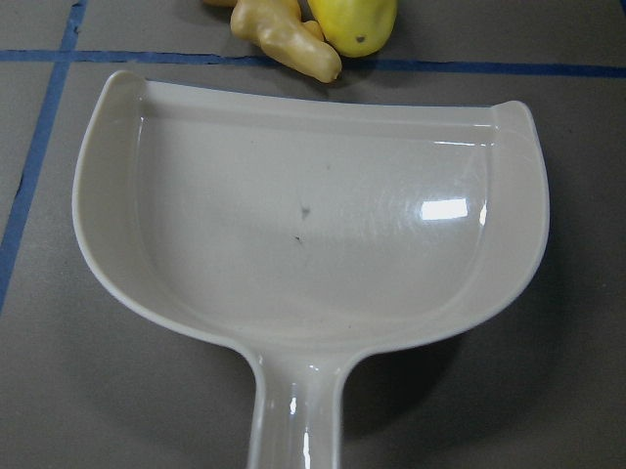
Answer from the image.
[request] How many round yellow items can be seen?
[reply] There is one round yellow item, partly cut off at the top.
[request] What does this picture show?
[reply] A glossy white dustpan-shaped scoop lies in front of a knobbly tan item that looks like ginger and a round yellow item that looks like fruit.
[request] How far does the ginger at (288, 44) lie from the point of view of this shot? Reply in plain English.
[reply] Its depth is about 27.7 cm.
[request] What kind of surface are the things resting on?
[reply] They are on a dark grey surface marked with blue lines.
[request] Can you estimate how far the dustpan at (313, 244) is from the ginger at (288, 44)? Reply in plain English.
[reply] ~12.6 cm
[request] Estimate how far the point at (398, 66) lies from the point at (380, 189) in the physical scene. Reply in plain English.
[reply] Just about 9.5 cm.
